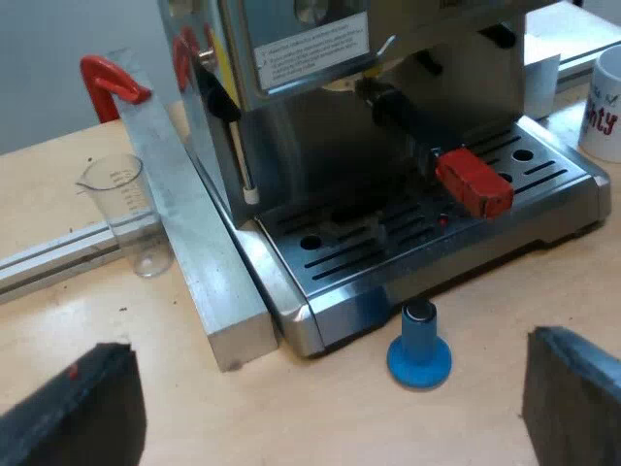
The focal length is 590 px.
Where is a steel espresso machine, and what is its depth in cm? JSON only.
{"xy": [372, 162], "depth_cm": 56.3}
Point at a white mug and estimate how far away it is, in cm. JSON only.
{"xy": [600, 135], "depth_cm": 61.6}
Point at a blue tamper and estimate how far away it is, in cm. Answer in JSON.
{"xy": [419, 354], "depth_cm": 44.2}
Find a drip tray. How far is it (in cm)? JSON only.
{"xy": [363, 248], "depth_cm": 49.7}
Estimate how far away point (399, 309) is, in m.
0.51
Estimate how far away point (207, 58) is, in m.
0.39
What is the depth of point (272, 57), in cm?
33.3
